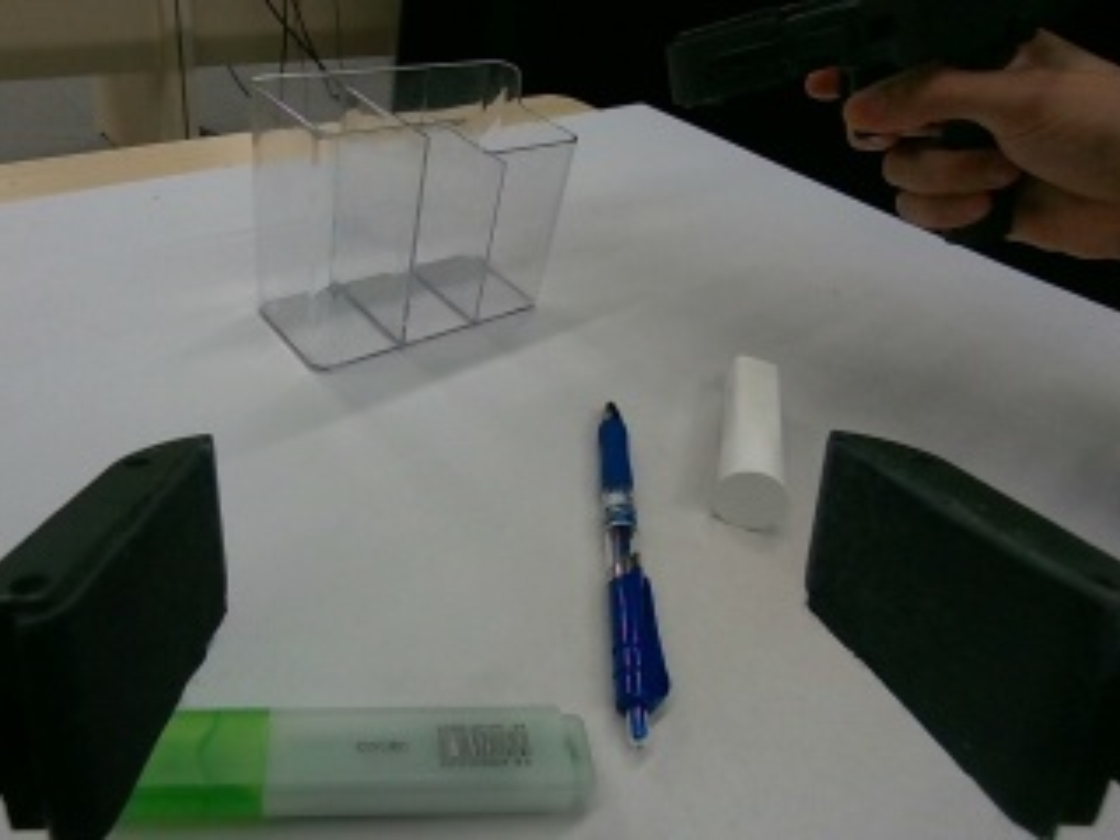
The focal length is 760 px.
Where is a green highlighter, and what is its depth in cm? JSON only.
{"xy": [372, 764], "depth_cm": 17.8}
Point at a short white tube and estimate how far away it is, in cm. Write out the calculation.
Pixel: (754, 439)
Edge pixels: (722, 444), (782, 444)
Size in pixels = 782 − 722 = 60 px
Physical size ≈ 2.2 cm
Depth = focal length × physical size ÷ size in pixels = 760 × 2.2 ÷ 60 = 27.9 cm
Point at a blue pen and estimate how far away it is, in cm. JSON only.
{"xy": [624, 568], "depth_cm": 24.7}
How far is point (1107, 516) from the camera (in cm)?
31.7
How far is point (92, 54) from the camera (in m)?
1.525
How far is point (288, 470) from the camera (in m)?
0.269
